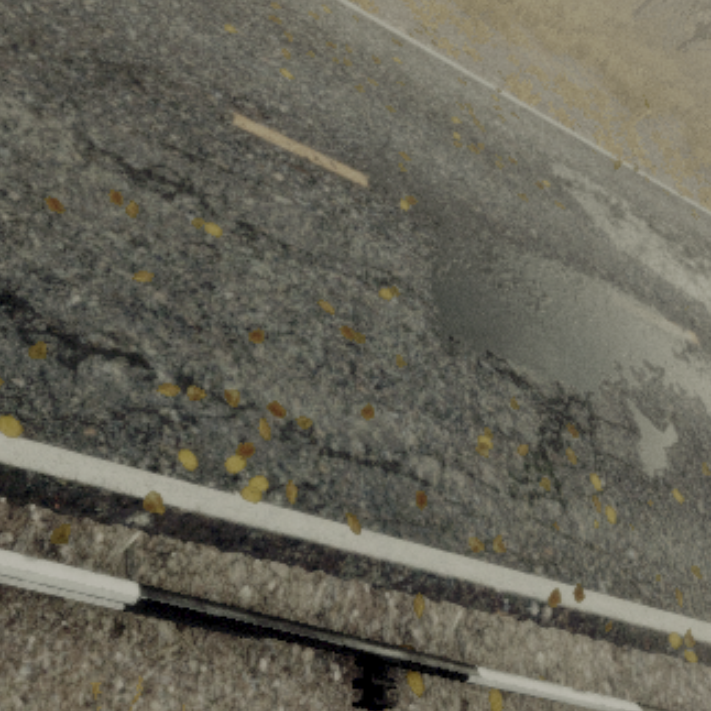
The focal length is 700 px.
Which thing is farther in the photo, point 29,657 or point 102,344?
point 102,344

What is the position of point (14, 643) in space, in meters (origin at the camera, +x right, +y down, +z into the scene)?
(-1.81, 1.51, 3.73)

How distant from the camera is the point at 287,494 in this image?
4.90 meters

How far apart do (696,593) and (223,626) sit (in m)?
4.71

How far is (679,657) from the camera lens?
21.4ft

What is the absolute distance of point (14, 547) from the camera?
12.8ft

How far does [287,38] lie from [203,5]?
1.03 m

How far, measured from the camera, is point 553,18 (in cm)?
1320

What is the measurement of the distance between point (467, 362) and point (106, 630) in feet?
12.6

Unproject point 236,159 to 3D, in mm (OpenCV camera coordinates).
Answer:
(-1083, -1775, 6133)

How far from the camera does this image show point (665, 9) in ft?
60.1

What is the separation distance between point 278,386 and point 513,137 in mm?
6062

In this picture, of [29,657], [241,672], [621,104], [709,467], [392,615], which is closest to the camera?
[29,657]

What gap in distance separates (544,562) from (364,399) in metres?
1.98

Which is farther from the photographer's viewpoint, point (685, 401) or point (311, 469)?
point (685, 401)

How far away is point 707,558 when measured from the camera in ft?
23.7

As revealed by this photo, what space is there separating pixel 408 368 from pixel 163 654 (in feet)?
9.77

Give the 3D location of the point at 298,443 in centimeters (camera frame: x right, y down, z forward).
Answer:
(-43, 62, 515)

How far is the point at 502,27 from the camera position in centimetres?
1200

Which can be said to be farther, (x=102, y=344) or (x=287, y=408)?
(x=287, y=408)

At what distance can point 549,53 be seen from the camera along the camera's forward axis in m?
12.8

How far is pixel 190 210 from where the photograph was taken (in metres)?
5.54

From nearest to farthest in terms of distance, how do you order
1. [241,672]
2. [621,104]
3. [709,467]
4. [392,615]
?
[241,672]
[392,615]
[709,467]
[621,104]
